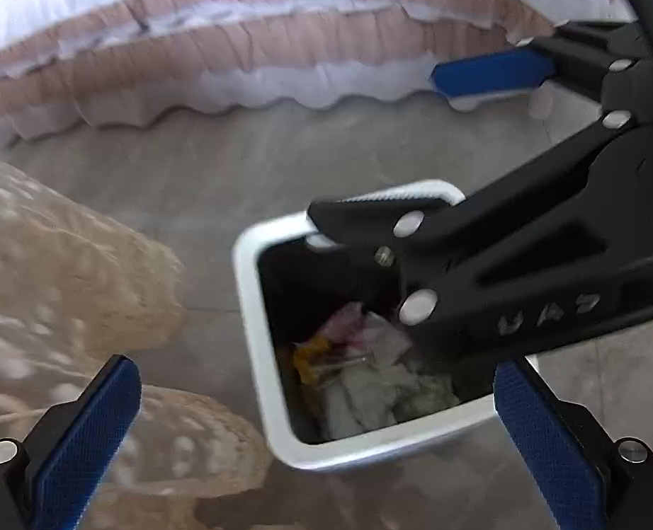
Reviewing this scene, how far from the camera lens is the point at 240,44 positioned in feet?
2.169

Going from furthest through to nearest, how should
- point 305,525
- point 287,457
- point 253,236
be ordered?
point 305,525 > point 253,236 > point 287,457

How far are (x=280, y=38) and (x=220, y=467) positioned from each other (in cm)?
63.8

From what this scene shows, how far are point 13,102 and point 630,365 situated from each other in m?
1.322

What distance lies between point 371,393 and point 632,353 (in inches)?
16.55

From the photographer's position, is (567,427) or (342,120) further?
(342,120)

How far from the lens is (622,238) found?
6.7cm

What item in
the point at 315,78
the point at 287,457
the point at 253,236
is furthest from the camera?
the point at 315,78

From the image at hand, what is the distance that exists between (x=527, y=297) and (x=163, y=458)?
19.0 cm

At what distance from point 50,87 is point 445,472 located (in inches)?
39.99

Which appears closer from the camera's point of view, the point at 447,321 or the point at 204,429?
the point at 447,321

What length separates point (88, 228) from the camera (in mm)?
293

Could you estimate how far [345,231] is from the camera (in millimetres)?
122

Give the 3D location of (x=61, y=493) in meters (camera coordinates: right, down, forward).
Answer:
(-0.049, 0.044, 0.063)

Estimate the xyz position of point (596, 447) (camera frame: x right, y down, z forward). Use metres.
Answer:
(0.053, 0.037, 0.068)

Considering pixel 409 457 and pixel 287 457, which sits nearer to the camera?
pixel 287 457

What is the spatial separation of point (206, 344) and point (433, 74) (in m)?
0.558

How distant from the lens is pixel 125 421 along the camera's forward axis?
0.098 metres

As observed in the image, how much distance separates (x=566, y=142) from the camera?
93 millimetres

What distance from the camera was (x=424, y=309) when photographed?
0.084 metres

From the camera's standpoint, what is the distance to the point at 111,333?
0.319 meters

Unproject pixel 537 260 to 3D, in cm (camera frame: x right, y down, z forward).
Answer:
(4.2, -0.1, 8.0)

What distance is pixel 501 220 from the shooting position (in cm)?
9.4
